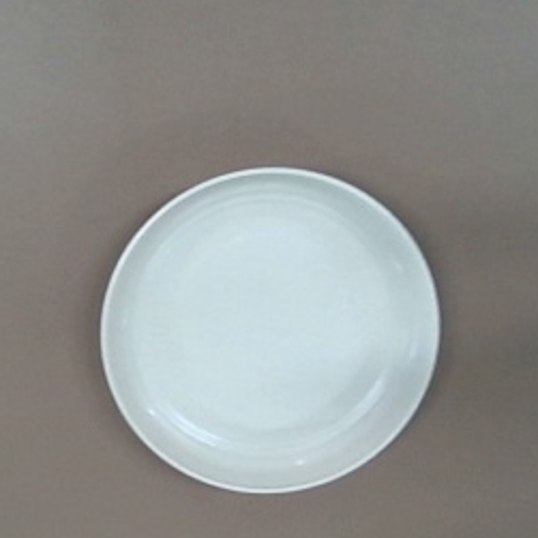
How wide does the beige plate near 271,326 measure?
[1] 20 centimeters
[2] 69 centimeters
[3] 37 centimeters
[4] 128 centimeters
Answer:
1
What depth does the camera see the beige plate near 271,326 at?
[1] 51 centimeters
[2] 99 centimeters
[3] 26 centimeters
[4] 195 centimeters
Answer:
1
